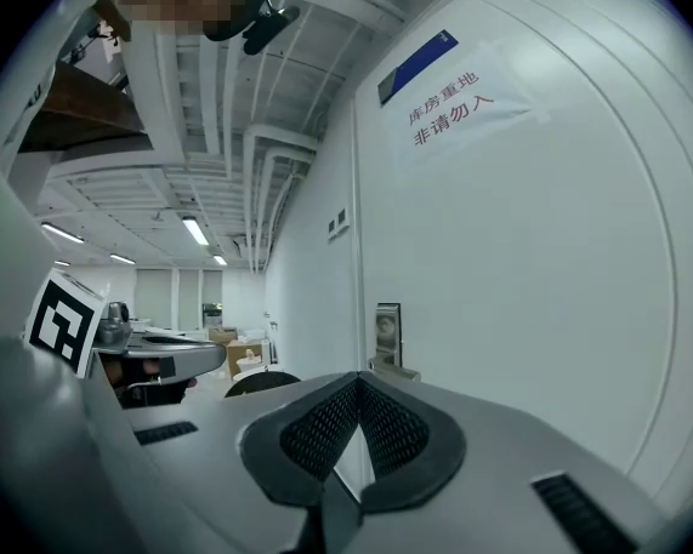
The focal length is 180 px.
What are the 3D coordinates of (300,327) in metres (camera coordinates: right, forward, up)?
(-0.370, 1.410, -0.405)

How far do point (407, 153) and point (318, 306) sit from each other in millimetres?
835

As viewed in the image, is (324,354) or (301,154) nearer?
(324,354)

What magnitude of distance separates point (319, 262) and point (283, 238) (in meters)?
1.511

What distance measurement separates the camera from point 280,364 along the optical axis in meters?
2.605

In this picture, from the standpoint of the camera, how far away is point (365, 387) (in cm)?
9.0

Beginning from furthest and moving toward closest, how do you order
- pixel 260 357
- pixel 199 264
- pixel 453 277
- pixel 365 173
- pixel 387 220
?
pixel 199 264 > pixel 260 357 > pixel 365 173 > pixel 387 220 > pixel 453 277

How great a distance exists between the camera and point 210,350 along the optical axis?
0.501 feet

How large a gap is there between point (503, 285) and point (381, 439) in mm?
254

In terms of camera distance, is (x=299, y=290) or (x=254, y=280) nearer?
(x=299, y=290)

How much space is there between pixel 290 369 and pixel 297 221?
1.560 meters

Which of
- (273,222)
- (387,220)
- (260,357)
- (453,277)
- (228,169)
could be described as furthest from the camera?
(260,357)

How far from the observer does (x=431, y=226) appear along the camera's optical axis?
31.7 cm

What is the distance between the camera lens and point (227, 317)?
4.323m

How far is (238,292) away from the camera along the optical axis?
456.5cm

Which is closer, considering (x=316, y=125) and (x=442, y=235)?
(x=442, y=235)

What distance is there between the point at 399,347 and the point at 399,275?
6.12 inches

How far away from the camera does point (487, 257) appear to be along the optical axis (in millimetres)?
229

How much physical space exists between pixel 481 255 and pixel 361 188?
0.406 meters

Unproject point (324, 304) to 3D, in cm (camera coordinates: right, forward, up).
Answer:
(-11.2, 91.8, -14.2)

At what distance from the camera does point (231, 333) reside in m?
4.489

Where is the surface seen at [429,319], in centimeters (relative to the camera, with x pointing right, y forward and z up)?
(15.3, 31.4, -7.9)

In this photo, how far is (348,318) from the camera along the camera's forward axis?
67.8cm
